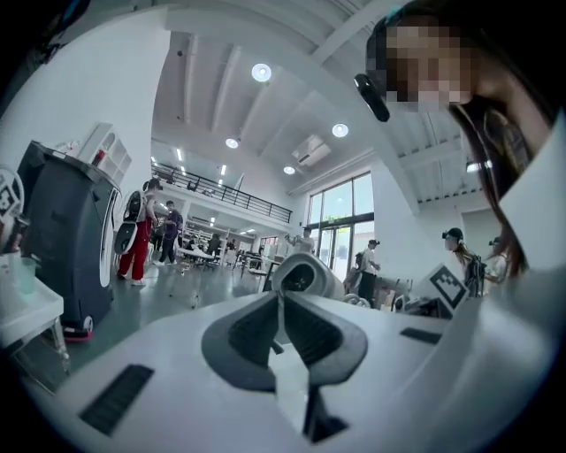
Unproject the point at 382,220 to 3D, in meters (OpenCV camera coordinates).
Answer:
(2.801, -0.120, 3.207)

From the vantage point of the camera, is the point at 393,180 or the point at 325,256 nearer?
the point at 393,180

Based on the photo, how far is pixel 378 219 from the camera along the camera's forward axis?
330.9 cm

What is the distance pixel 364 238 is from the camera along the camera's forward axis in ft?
12.616

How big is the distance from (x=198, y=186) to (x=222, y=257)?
357.5 cm

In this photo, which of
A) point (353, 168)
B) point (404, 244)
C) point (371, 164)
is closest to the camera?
point (404, 244)

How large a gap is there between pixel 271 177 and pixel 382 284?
6.820 metres

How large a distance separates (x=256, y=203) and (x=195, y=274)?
4.550 metres

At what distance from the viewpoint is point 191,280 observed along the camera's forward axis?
2.213 metres

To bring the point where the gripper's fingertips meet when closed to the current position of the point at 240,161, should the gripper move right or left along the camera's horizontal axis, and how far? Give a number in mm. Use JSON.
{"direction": "left", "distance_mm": 2169}

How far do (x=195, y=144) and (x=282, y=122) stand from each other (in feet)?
13.900

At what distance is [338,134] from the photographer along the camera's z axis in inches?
143.39

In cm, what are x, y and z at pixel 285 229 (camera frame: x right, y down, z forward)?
(15.7, 23.8, 691.7)

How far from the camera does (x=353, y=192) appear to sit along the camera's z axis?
4.542m

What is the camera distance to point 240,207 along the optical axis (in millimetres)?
5779

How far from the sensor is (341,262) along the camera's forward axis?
14.266 feet

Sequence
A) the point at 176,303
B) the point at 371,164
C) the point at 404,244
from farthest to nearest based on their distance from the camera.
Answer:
1. the point at 371,164
2. the point at 404,244
3. the point at 176,303

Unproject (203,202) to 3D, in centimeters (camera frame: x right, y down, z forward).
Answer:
(-323.1, -94.6, 499.6)

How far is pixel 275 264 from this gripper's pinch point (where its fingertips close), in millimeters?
2421

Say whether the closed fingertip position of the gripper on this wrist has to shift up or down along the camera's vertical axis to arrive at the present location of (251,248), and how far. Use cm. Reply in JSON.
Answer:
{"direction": "down", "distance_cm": 120.0}

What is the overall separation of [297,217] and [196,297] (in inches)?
227.73

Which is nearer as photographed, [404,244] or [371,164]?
[404,244]

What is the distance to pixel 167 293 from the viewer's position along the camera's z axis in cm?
136.8

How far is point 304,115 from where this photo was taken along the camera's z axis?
12.850 ft

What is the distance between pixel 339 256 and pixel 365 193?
2.408 meters

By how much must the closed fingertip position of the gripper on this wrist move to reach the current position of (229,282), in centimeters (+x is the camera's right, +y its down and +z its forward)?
(-125.6, 131.6, 278.2)

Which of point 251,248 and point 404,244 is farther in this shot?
point 251,248
